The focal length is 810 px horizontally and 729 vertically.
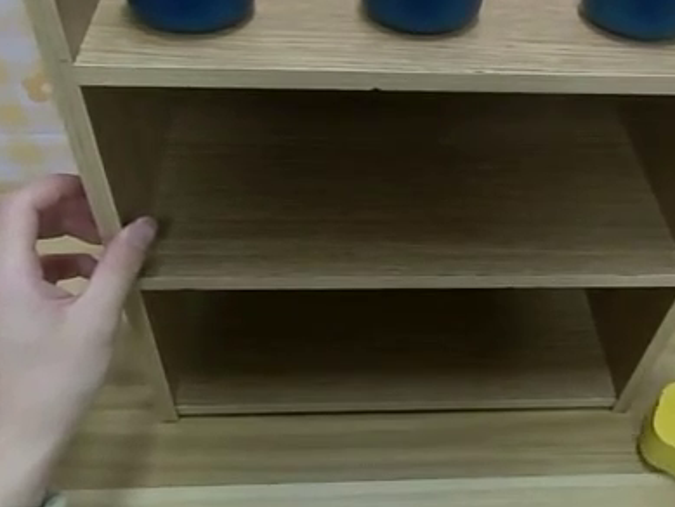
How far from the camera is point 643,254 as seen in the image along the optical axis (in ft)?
1.46

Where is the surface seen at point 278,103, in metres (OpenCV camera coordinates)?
(-0.038, -0.110, 0.528)

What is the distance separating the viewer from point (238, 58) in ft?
1.05

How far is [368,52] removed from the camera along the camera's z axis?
12.88 inches

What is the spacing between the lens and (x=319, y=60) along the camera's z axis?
0.32 metres

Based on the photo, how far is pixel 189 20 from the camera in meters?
0.33

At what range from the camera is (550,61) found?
32.5 centimetres

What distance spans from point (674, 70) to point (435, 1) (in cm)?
10.5

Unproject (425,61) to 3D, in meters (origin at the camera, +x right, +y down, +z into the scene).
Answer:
(0.036, -0.087, 0.322)

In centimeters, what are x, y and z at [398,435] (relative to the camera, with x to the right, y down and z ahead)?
(4.1, 13.4, 55.0)

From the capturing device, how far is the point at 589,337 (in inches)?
23.19

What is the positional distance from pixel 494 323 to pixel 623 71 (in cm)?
30.6

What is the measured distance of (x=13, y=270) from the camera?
0.36m

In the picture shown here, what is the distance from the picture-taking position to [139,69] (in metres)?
0.32
